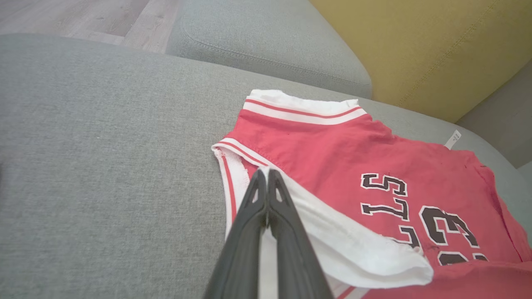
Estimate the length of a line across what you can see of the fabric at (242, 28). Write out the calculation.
Physical span ≈ 50.4 cm
Opposite edges: (178, 14), (352, 52)
Span in pixels = √((352 - 178)² + (52 - 14)²) = 178 px
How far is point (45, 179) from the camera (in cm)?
13.5
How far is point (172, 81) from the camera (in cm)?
24.4
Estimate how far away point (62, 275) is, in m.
0.108
